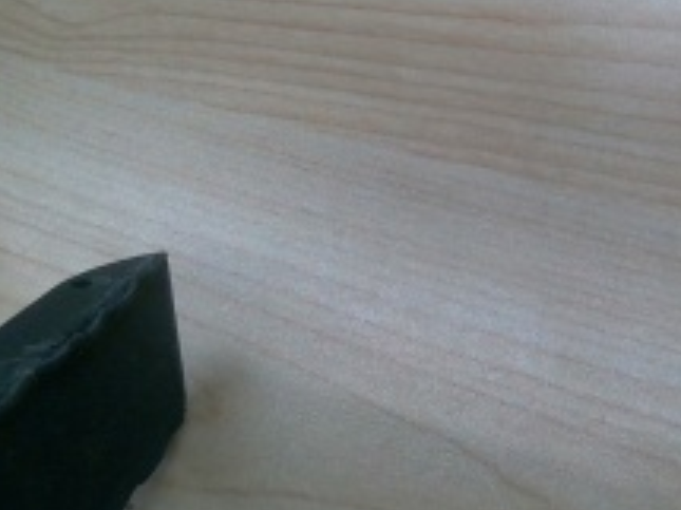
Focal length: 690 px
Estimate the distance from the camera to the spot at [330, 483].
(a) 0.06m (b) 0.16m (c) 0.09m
c

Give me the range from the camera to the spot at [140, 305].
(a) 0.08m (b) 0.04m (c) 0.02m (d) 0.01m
a

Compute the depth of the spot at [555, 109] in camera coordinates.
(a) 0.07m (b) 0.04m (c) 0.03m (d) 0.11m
d

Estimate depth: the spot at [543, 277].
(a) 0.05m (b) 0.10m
b

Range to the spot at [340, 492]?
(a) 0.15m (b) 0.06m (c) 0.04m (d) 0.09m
d

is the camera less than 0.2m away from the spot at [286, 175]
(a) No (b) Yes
b

